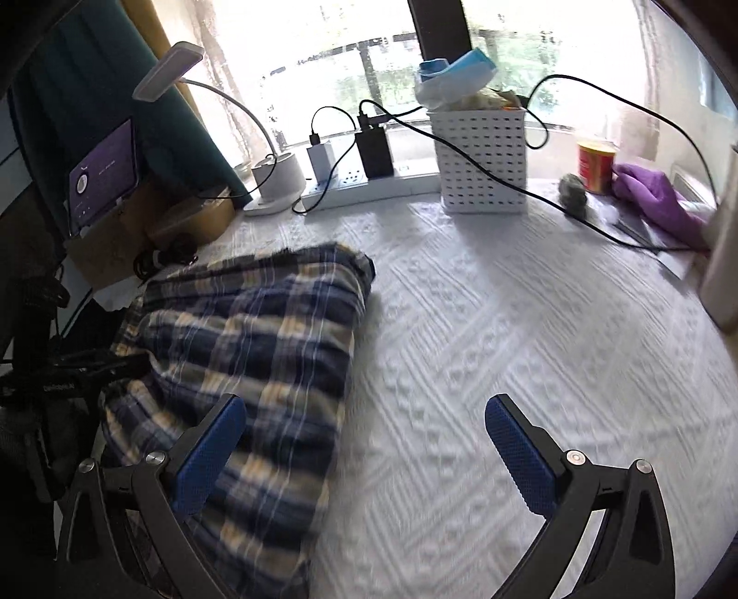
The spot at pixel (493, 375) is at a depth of 6 inches.
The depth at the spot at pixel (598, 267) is 7 inches.
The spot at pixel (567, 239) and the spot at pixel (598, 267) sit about 2 inches from each other.
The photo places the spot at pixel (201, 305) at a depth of 8 inches.
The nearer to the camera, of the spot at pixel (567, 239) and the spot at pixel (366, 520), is the spot at pixel (366, 520).
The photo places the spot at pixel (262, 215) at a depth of 16 inches.
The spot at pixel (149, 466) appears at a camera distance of 2 inches.
